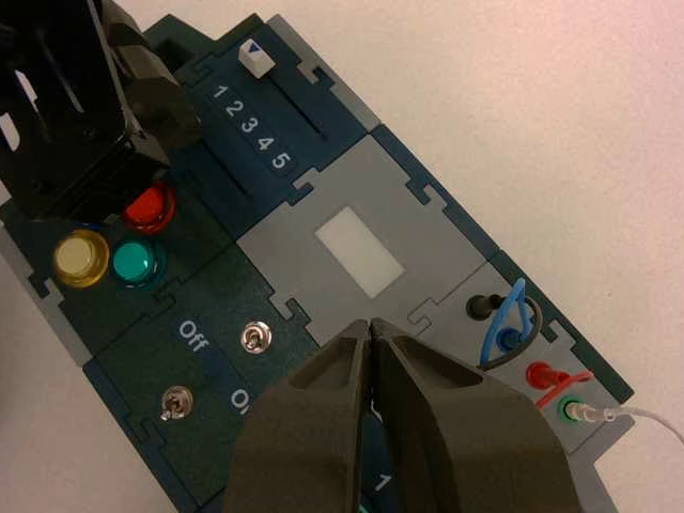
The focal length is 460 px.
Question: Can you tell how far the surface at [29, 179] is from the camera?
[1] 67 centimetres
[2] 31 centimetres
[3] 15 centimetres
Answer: [3] 15 centimetres

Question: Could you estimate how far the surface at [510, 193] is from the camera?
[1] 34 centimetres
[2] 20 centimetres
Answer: [1] 34 centimetres

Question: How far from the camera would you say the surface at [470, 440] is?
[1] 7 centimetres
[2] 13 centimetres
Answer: [1] 7 centimetres

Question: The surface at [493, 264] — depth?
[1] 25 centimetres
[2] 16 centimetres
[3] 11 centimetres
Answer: [1] 25 centimetres

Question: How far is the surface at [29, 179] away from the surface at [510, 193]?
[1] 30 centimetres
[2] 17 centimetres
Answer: [1] 30 centimetres

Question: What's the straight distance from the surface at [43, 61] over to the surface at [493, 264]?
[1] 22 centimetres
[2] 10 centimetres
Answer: [1] 22 centimetres

